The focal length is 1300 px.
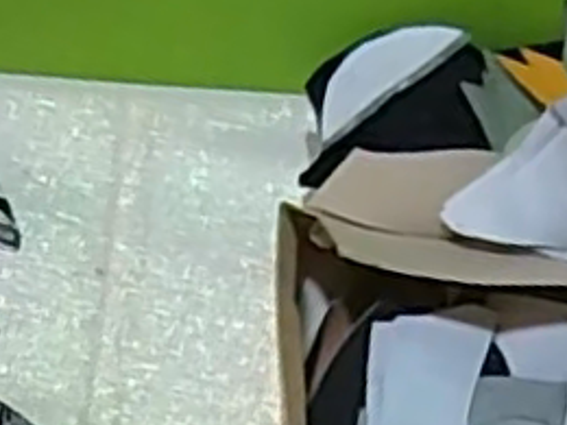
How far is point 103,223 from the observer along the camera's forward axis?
0.758 metres

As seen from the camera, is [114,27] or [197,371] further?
[114,27]

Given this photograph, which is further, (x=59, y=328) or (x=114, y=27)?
(x=114, y=27)

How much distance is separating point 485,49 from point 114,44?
0.735 feet

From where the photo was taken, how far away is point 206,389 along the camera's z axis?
2.281ft

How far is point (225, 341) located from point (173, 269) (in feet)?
0.187

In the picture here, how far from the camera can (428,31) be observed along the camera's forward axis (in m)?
0.776

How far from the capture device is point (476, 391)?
26.11 inches

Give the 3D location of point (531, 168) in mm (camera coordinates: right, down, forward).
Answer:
(124, -22, 674)

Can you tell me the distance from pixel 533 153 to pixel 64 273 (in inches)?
10.36

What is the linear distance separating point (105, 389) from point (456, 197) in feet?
0.687

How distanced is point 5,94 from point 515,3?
1.028 ft

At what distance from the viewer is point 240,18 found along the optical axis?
79.4 centimetres

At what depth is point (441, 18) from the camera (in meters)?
0.784

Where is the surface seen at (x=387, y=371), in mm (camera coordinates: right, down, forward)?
(51, 80, 657)

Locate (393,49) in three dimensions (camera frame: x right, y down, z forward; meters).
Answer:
(0.063, -0.095, 0.774)

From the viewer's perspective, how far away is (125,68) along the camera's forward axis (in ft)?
2.711

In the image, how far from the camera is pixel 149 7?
0.789 metres

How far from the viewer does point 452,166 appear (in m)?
0.697
